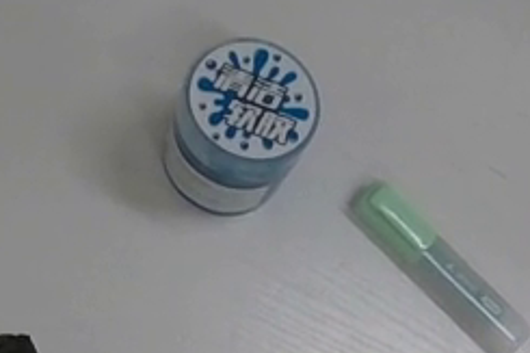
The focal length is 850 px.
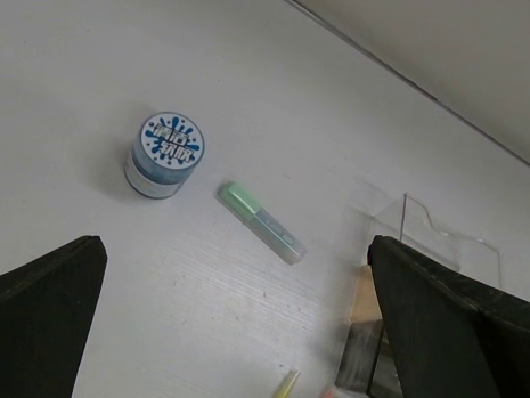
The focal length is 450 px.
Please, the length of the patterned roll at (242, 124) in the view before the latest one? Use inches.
3.5 in
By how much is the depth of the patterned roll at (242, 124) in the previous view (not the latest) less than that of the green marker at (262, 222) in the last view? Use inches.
4.5 in
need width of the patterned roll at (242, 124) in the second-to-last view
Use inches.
2.2 in
